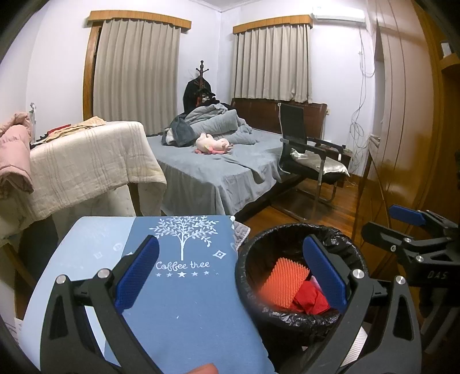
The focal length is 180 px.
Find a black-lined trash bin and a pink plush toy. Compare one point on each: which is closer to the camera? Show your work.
Black-lined trash bin: at (285, 330), depth ≈ 22.8 cm
Pink plush toy: at (206, 146), depth ≈ 136.0 cm
Depths: 22.8 < 136.0
Closer: black-lined trash bin
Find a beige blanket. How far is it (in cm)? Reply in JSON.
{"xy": [112, 146], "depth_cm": 59.9}
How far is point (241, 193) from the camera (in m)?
1.16
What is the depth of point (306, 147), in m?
1.18
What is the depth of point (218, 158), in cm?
124.8
